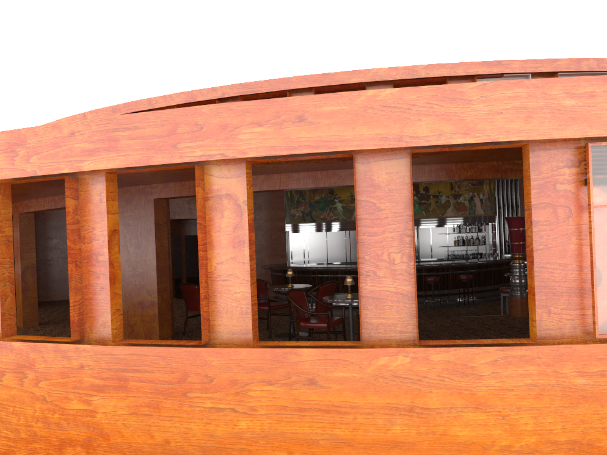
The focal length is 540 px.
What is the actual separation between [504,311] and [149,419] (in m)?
9.37

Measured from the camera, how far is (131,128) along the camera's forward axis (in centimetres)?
442

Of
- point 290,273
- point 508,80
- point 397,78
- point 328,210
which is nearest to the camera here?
point 508,80

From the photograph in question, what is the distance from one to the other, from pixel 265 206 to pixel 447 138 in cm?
1215

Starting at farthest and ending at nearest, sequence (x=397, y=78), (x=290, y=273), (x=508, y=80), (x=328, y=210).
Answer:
(x=328, y=210) → (x=290, y=273) → (x=397, y=78) → (x=508, y=80)

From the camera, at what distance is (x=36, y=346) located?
475cm

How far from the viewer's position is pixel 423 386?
3912mm

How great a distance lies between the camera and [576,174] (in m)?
4.04

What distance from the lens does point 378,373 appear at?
156 inches

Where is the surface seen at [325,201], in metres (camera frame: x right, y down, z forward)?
(0.66, -0.77, 16.11)

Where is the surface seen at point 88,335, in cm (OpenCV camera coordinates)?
(-191, 96, 482)

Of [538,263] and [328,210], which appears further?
[328,210]

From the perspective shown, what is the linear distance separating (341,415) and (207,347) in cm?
124

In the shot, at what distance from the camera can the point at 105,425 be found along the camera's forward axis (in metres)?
4.49

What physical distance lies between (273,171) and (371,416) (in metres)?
3.45

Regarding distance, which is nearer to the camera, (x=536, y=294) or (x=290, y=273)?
(x=536, y=294)

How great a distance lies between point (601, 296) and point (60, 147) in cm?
447

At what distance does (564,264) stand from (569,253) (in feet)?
0.29

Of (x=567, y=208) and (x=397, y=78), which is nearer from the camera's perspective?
(x=567, y=208)

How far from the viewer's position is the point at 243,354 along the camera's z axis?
415 cm

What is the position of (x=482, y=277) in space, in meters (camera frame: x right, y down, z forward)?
(4.52, 1.27, 13.63)

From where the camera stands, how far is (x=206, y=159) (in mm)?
4232

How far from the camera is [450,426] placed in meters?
3.88
